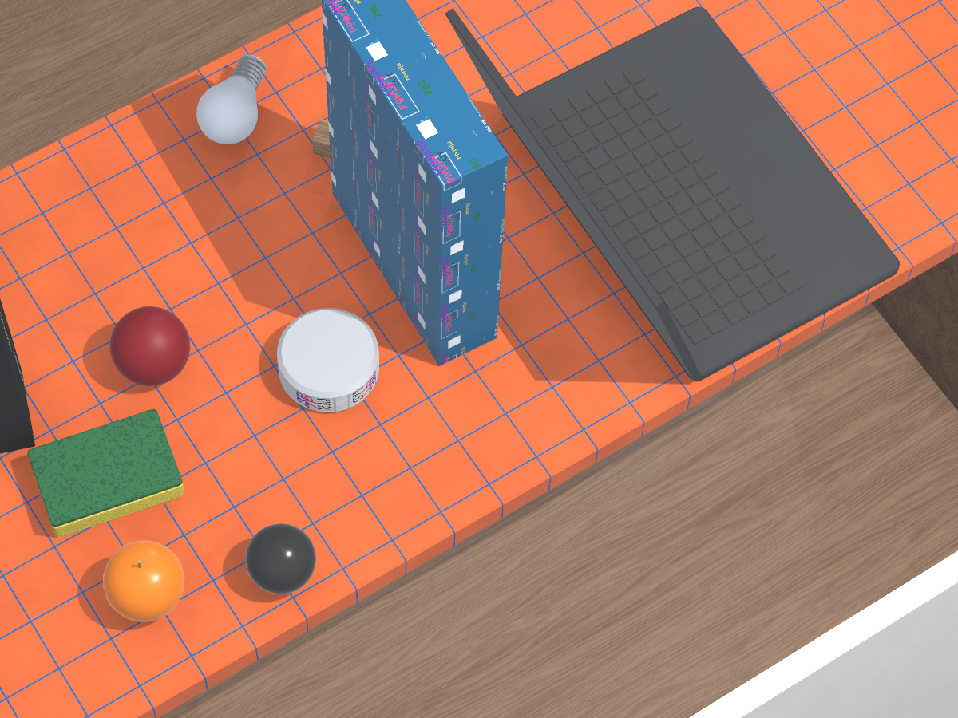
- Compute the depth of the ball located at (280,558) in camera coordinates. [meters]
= 2.05
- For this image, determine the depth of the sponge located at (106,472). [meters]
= 2.11
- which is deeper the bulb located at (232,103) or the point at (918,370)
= point at (918,370)
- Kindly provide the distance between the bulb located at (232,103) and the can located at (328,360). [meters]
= 0.26
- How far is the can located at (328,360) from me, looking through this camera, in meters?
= 2.15
